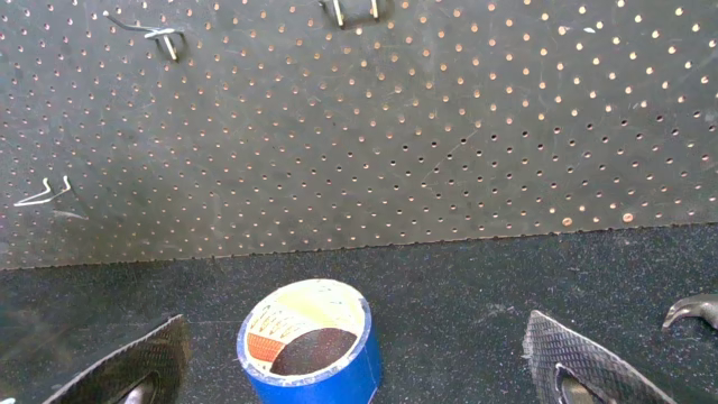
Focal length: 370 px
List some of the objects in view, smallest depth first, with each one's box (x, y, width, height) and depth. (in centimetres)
blue tape roll: [237, 279, 146, 125]; 21.9 cm
dark metal tool: [662, 294, 56, 37]; 24.7 cm
metal pegboard hook: [103, 10, 81, 52]; 31.7 cm
black pegboard: [0, 0, 718, 268]; 36.6 cm

